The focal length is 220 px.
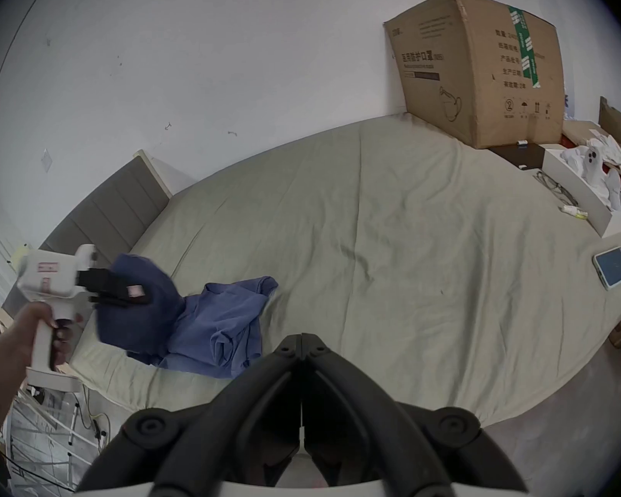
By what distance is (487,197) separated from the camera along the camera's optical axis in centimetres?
36.0

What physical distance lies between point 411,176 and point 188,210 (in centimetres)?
85.2

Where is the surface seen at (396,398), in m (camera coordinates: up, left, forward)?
(-0.170, -0.101, 0.200)

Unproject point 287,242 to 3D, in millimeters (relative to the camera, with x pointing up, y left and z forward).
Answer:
(13, 48, 453)

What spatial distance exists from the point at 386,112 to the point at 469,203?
86.3 centimetres

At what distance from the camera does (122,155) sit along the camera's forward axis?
0.99 meters

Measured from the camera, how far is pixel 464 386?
178 millimetres

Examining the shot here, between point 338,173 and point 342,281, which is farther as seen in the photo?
point 338,173

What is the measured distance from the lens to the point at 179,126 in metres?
0.95

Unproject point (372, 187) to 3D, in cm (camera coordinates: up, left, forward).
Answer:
(14.6, -15.0, 50.2)

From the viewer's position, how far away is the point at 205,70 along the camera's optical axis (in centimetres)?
76.0

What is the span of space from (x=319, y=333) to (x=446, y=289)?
0.633ft

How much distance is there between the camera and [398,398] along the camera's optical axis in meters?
0.20

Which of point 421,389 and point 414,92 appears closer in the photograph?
point 421,389

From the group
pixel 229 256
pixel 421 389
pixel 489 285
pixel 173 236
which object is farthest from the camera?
pixel 173 236

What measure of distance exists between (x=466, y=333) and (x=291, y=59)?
3.866ft

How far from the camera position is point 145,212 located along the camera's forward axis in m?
0.97

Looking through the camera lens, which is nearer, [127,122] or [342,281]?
[342,281]

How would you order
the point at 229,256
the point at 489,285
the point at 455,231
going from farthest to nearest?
the point at 229,256 > the point at 455,231 > the point at 489,285

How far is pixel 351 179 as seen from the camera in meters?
0.56

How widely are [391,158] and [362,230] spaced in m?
0.32

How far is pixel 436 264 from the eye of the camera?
0.30 metres

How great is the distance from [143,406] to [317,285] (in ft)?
1.35
